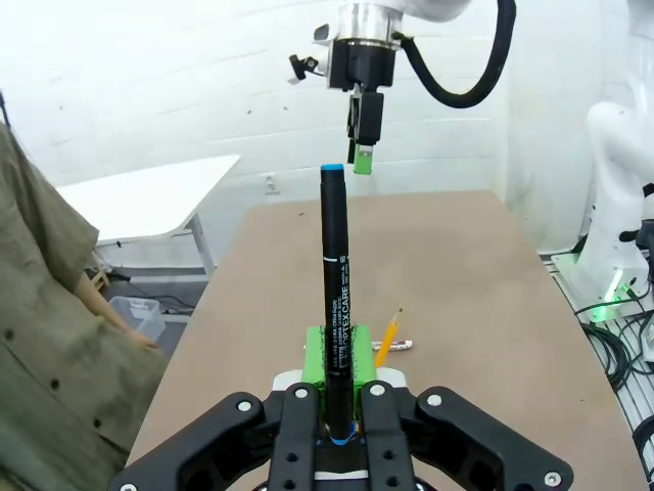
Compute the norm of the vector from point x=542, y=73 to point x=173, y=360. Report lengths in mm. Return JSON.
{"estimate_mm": 1774}
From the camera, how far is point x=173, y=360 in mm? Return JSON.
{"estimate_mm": 482}
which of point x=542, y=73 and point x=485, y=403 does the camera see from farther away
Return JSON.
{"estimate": "point x=542, y=73"}
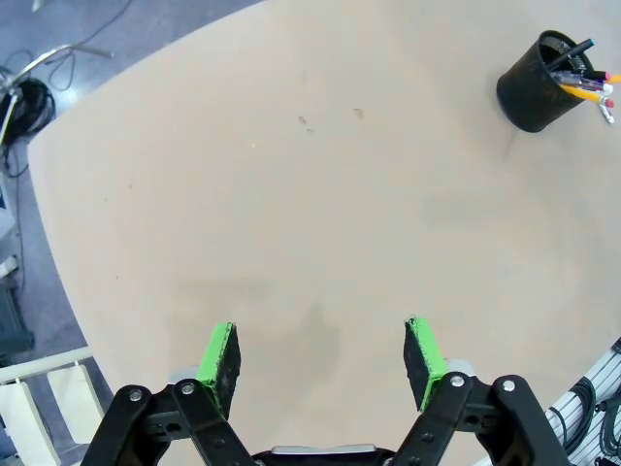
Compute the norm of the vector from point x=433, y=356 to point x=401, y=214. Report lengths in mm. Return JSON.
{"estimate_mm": 231}
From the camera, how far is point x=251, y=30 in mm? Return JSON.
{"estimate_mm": 348}
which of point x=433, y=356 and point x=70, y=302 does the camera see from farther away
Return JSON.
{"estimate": "point x=70, y=302"}
